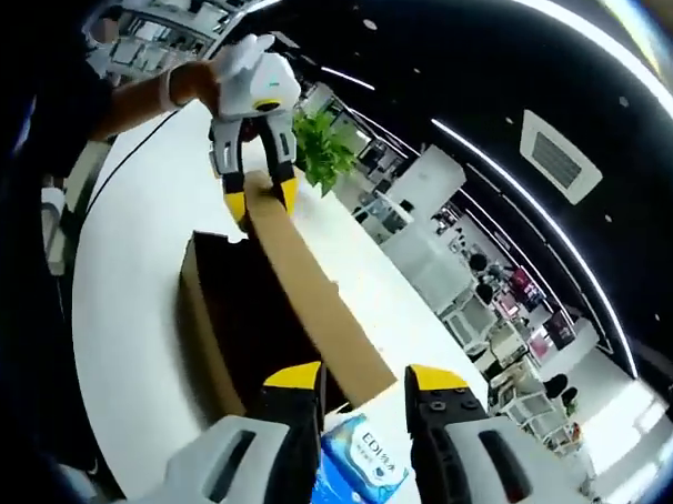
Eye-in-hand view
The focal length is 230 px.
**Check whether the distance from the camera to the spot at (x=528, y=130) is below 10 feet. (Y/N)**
Y

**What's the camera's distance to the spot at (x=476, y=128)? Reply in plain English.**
From the viewpoint of this photo, the spot at (x=476, y=128) is 8.8 feet away.

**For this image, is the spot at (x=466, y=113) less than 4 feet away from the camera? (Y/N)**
N

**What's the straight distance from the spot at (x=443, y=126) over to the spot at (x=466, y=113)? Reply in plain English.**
Taking depth into account, the spot at (x=443, y=126) and the spot at (x=466, y=113) are 2.8 feet apart.

